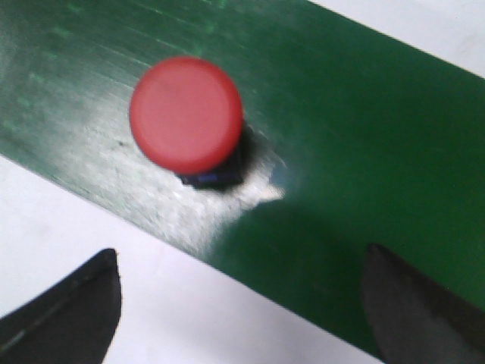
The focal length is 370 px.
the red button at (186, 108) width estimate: 3.5 centimetres
